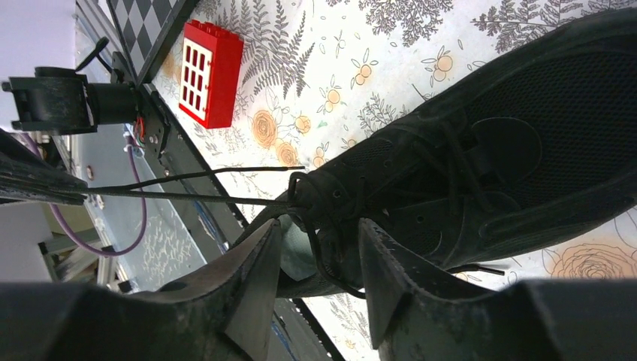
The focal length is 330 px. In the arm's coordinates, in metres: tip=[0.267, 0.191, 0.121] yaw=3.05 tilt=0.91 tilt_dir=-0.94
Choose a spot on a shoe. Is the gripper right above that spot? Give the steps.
Shoe: at (496, 173)
Spot straight below the gripper: (345, 213)
Offset right in the image: about 0.061 m
Offset up in the image: about 0.025 m
Image right, in the arm's axes = (cos(yaw), sin(yaw)) = (cos(3.05), sin(3.05)) = (-0.996, 0.091)
Image up, in the arm's axes = (-sin(yaw), cos(yaw)) = (-0.091, -0.996)
Move = offset right * image right + offset up * image up = 0.061 * (-0.996, 0.091) + 0.025 * (-0.091, -0.996) = (-0.063, -0.019) m
New position = tip + move = (0.267, 0.191) + (-0.063, -0.019) = (0.204, 0.172) m
Distance to move = sqrt((-0.063)^2 + (-0.019)^2) = 0.066 m
Lined up (within 0.02 m)? 0.066 >= 0.02, so no
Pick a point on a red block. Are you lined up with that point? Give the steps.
Red block: at (213, 47)
Spot straight below the gripper: (345, 213)
Offset right in the image: about -0.210 m
Offset up in the image: about 0.109 m
Image right, in the arm's axes = (cos(yaw), sin(yaw)) = (cos(3.05), sin(3.05)) = (-0.996, 0.091)
Image up, in the arm's axes = (-sin(yaw), cos(yaw)) = (-0.091, -0.996)
Move = offset right * image right + offset up * image up = -0.210 * (-0.996, 0.091) + 0.109 * (-0.091, -0.996) = (0.199, -0.128) m
New position = tip + move = (0.267, 0.191) + (0.199, -0.128) = (0.466, 0.063) m
Distance to move = sqrt(0.199^2 + (-0.128)^2) = 0.237 m
Lined up (within 0.02 m)? 0.237 >= 0.02, so no
